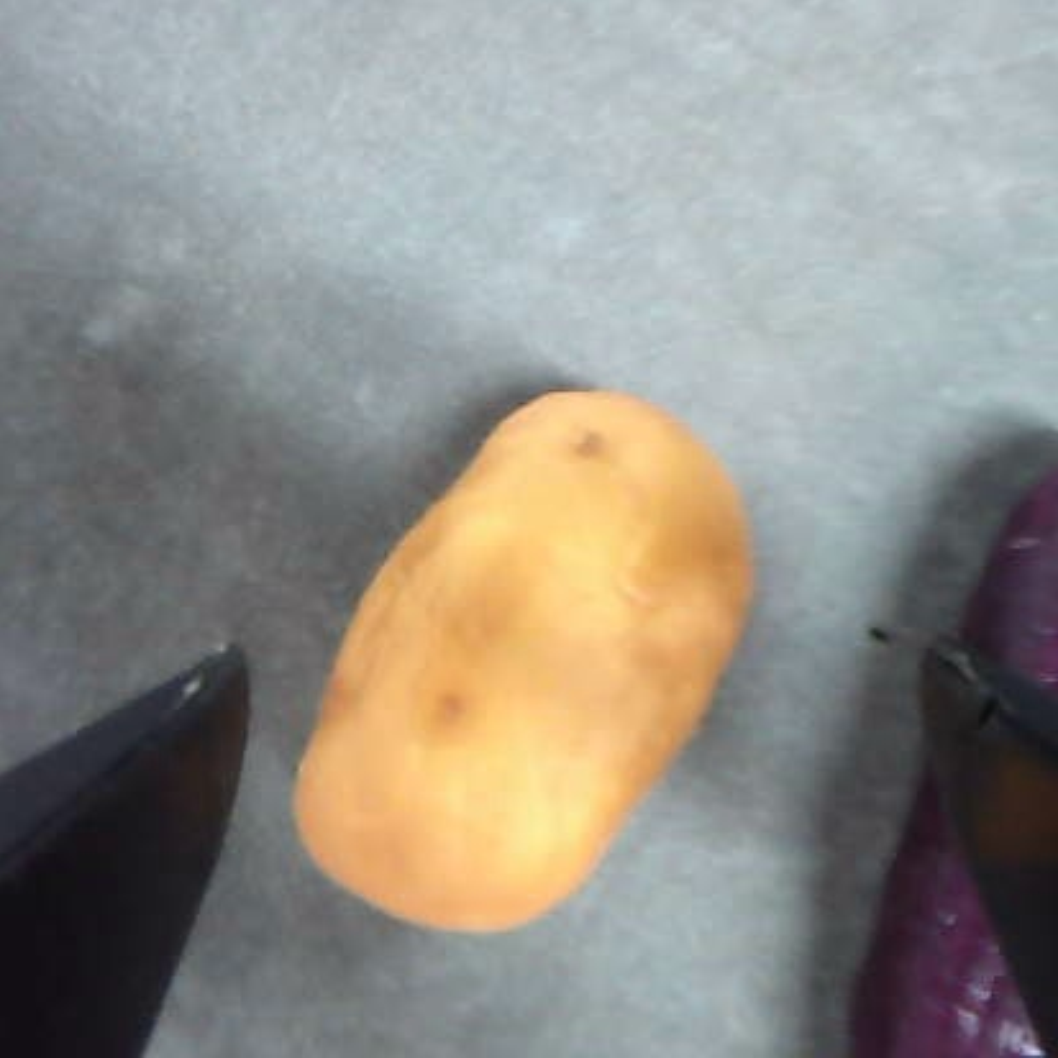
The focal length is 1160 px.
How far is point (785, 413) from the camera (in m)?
0.240
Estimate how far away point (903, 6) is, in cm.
26.2
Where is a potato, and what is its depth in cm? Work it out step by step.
Pixel: (531, 662)
Opposite edges: (357, 895), (693, 436)
Apparent size = √((693 − 357)² + (895 − 436)²) = 569 px
Real size ≈ 9.3 cm
Depth = focal length × real size ÷ apparent size = 1160 × 9.3 ÷ 569 = 19.0 cm
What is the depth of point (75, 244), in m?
0.256
